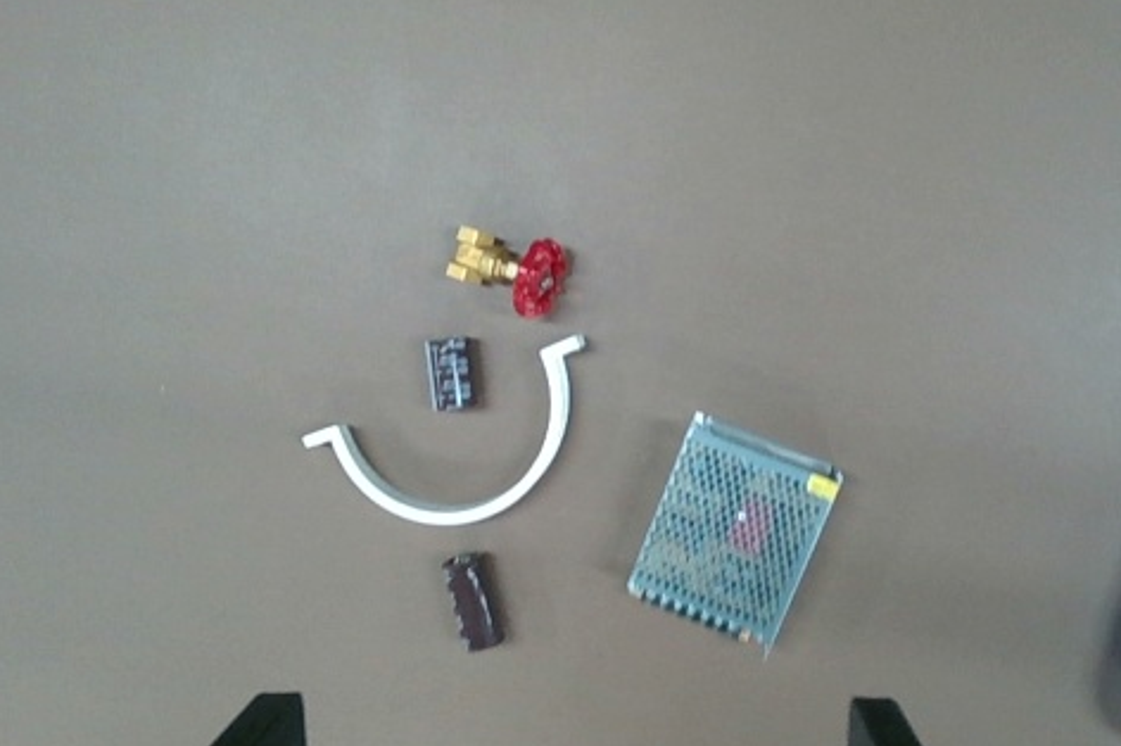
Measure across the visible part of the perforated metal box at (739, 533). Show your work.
True span ≈ 9.9 cm
Edges: (660, 500), (807, 562)
Span in the image = sqrt((807 - 660)^2 + (562 - 500)^2) = 160 px
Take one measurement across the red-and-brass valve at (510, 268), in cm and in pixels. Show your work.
True span ≈ 7.3 cm
Edges: (455, 250), (560, 285)
Span in the image = sqrt((560 - 455)^2 + (285 - 250)^2) = 111 px
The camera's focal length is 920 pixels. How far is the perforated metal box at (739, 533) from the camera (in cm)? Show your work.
Depth = focal length * true span / span in the image = 920 * 9.9 / 160 = 56.9 cm
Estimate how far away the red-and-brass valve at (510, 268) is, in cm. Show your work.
Depth = focal length * true span / span in the image = 920 * 7.3 / 111 = 60.5 cm
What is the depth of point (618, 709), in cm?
63.8
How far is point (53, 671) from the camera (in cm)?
67.2
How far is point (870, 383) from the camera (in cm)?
60.0
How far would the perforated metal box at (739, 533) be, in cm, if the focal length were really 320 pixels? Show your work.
Depth = focal length * true span / span in the image = 320 * 9.9 / 160 = 19.8 cm
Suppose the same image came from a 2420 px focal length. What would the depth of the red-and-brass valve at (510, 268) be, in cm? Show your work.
Depth = focal length * true span / span in the image = 2420 * 7.3 / 111 = 159.2 cm
